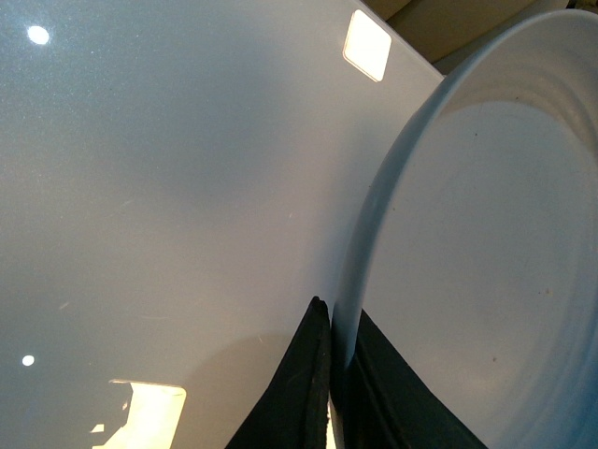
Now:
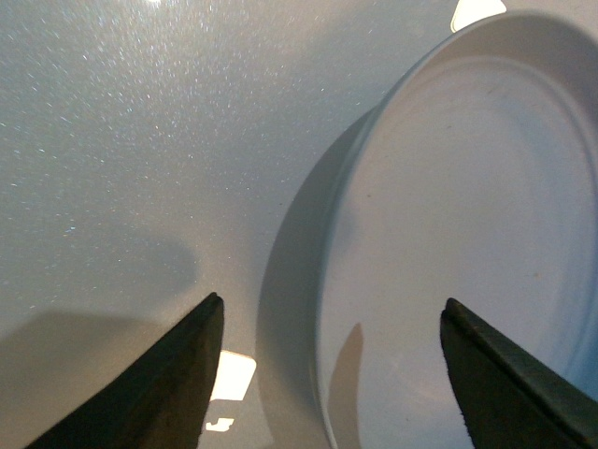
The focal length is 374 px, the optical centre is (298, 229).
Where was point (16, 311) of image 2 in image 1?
out of view
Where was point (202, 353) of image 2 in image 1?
on the gripper
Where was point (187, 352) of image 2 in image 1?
on the gripper
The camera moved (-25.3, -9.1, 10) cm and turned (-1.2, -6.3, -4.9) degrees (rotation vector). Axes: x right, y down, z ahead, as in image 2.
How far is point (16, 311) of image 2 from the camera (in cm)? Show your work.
Match in image 1: out of view, so can't triangulate
Estimated depth ≈ 9.8 cm
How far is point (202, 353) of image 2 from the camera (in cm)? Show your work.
Match in image 1: it moves with the camera, so can't triangulate
Estimated depth ≈ 8.4 cm
